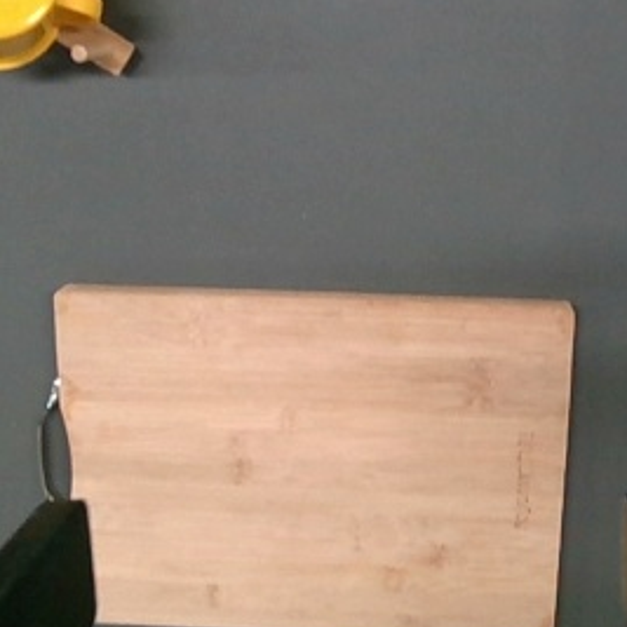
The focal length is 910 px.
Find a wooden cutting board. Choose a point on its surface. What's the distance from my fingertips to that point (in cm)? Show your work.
Where the fingertips would meet: pixel (360, 556), depth ≈ 16.4 cm
Wooden cutting board: pixel (304, 461), depth ≈ 59.5 cm
Ahead = object depth - fingertip depth = 59.5 - 16.4 = 43.1 cm
Right of the fingertips ≈ -6.4 cm
Down from the fingertips ≈ 10.1 cm
Distance = √(ahead² + right² + down²) = √(43.1² + (-6.4)² + 10.1²) = 44.7 cm
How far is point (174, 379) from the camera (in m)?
0.587
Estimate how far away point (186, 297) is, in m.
0.576
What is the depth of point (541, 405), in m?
0.583
